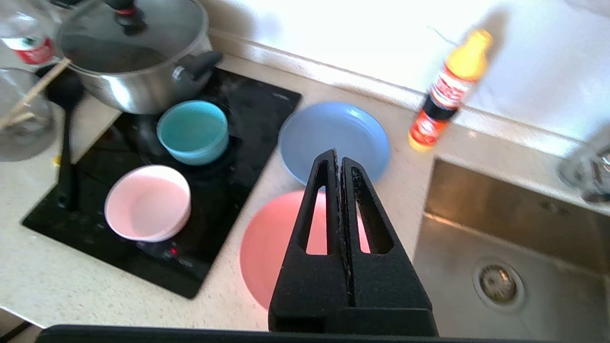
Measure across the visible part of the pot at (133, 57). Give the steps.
Actual size ≈ 23.4 cm
Edge pixels: (69, 57), (221, 57)
Apparent size = 221 - 69 = 152 px
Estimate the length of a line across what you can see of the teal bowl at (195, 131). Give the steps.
Actual size ≈ 12.0 cm
Edge pixels: (174, 106), (217, 158)
Apparent size = sqrt((217 - 174)^2 + (158 - 106)^2) = 67 px
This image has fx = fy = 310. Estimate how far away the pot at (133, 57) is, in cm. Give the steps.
Depth = focal length * actual size / apparent size = 310 * 23.4 / 152 = 47.7 cm
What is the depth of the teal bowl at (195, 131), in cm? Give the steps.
Depth = focal length * actual size / apparent size = 310 * 12.0 / 67 = 55.5 cm
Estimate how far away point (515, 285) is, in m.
0.685
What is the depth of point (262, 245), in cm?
48.2
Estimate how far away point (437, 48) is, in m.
0.532
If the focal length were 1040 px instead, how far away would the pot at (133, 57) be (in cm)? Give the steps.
Depth = focal length * actual size / apparent size = 1040 * 23.4 / 152 = 160.1 cm
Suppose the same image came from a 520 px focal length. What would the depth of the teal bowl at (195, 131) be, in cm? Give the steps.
Depth = focal length * actual size / apparent size = 520 * 12.0 / 67 = 93.1 cm
